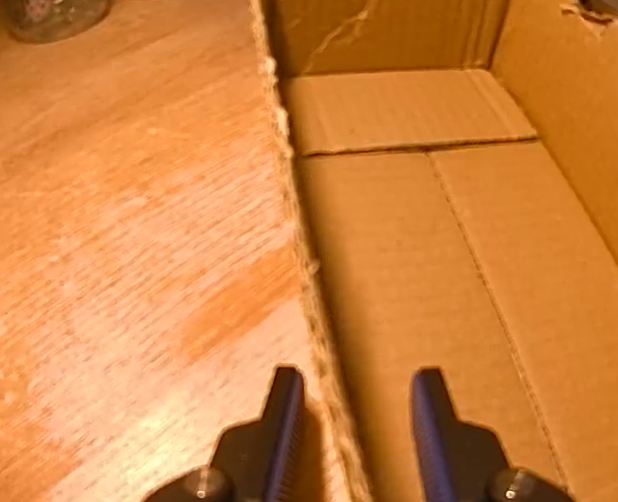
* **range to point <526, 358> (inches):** 6
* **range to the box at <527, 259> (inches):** 7
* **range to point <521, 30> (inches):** 8
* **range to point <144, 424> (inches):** 5
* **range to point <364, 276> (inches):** 6
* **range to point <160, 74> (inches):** 9
